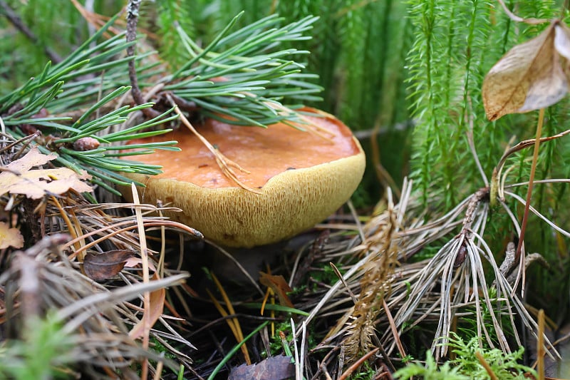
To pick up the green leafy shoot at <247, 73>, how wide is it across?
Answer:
48 millimetres
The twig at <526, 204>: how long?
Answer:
67 millimetres
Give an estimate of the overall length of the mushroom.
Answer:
91 millimetres
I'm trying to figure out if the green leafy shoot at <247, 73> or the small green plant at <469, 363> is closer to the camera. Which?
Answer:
the small green plant
